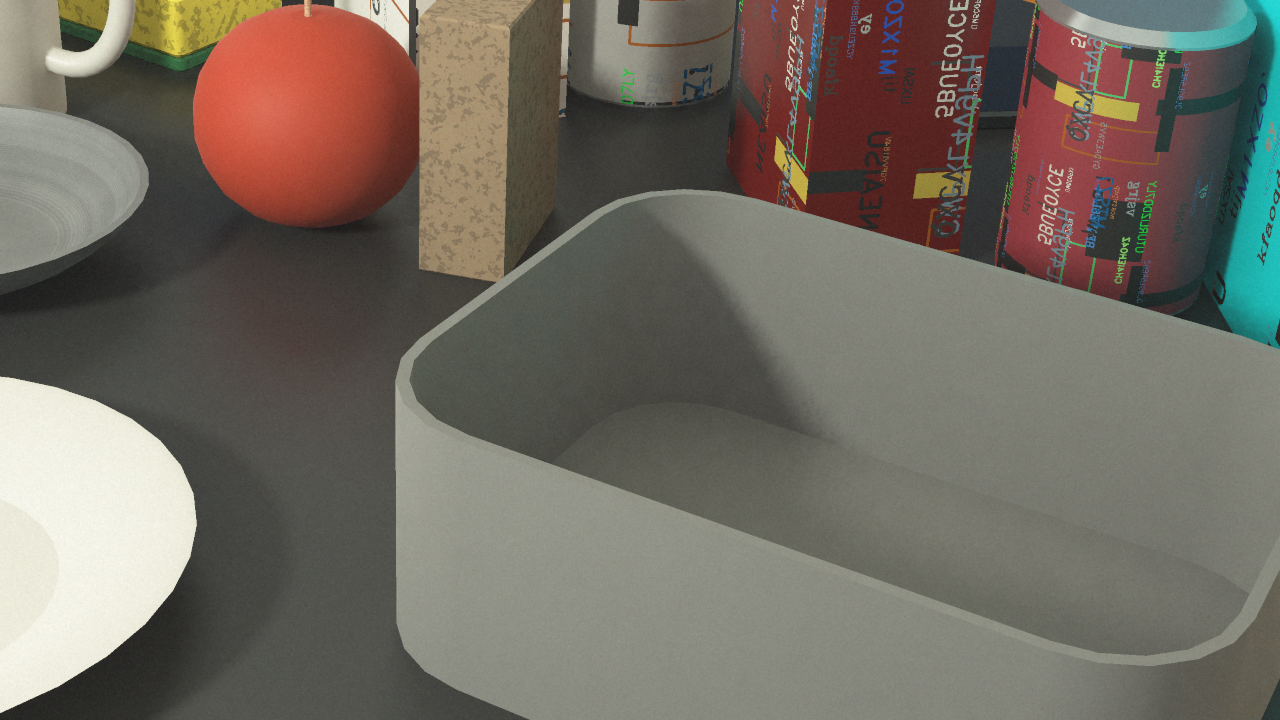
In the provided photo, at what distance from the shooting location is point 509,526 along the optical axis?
1.662ft

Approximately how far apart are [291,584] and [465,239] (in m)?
0.188

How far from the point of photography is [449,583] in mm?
526

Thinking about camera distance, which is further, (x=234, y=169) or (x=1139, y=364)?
(x=234, y=169)

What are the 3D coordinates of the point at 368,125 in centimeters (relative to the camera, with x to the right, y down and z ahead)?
(-9.4, -8.1, 72.3)

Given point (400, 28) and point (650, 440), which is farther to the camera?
point (400, 28)

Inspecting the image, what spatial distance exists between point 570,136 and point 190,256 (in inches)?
7.02

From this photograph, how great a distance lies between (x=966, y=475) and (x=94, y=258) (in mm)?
317

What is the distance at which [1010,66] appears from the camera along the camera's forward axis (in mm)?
917

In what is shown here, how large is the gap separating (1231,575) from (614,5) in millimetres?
371

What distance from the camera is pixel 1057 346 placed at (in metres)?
0.596

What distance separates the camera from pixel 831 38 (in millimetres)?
706

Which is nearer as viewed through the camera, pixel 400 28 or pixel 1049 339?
pixel 1049 339

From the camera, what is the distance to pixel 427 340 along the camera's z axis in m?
0.544

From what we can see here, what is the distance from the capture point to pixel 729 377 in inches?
25.88

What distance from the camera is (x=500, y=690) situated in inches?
20.99

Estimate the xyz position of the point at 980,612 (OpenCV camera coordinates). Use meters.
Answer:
(0.094, 0.070, 0.578)
